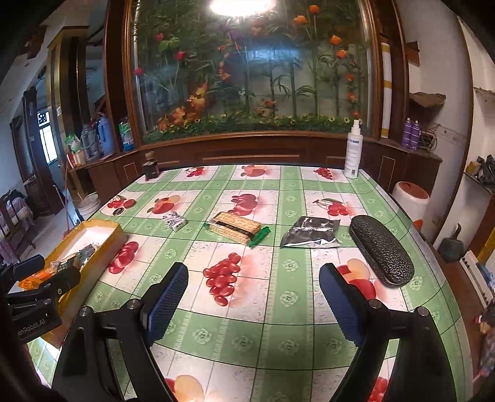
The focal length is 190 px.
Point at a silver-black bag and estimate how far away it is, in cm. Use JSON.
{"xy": [311, 237], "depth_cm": 29.1}
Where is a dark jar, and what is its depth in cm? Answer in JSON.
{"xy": [151, 167], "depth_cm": 58.8}
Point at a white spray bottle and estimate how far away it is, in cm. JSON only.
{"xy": [353, 151], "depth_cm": 45.9}
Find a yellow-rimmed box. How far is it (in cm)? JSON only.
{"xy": [101, 227], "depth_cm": 33.4}
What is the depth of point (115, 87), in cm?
101.7
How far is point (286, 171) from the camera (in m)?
0.55
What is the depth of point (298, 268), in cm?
26.6
